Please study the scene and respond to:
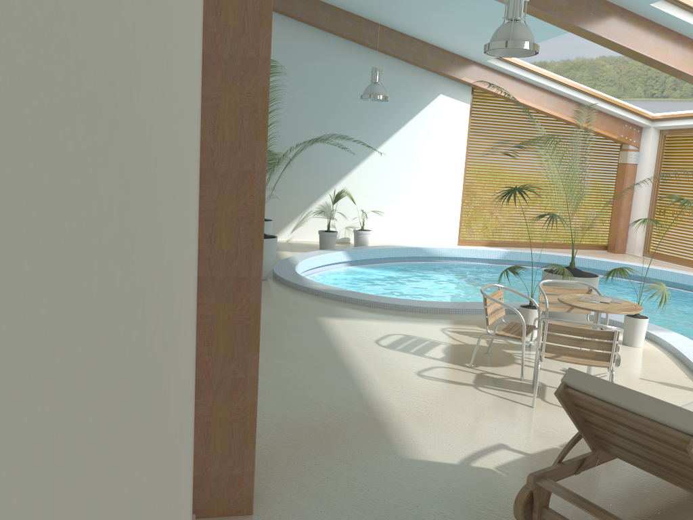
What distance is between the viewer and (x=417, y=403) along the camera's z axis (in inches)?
183

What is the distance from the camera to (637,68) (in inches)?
734

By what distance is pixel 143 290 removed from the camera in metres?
0.60

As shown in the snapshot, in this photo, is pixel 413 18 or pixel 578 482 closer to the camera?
pixel 578 482

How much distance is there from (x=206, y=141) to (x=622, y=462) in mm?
3260

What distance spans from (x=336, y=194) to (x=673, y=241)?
789cm

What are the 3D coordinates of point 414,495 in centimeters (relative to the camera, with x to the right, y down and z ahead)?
(38, 131, 333)

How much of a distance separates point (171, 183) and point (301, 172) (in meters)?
12.3

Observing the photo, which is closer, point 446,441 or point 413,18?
point 446,441

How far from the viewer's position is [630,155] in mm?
14371

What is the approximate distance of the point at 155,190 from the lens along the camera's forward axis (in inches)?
27.8

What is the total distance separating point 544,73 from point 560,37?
775cm

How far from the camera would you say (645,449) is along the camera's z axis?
2.84 m

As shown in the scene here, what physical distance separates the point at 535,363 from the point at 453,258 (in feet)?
27.8

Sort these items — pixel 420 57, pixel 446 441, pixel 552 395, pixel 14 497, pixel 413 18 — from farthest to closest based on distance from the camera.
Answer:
pixel 420 57, pixel 413 18, pixel 552 395, pixel 446 441, pixel 14 497

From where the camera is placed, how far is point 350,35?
41.1 feet

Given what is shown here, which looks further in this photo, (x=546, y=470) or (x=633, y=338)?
(x=633, y=338)

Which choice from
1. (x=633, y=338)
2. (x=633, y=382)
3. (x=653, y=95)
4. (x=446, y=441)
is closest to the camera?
(x=446, y=441)

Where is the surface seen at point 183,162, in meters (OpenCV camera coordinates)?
(-0.36, -0.21, 1.31)

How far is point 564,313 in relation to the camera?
7136 mm

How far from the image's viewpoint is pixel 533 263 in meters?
13.5

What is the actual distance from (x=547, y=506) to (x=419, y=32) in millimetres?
11017

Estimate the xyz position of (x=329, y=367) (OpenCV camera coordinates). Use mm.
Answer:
(-153, 954, 5335)
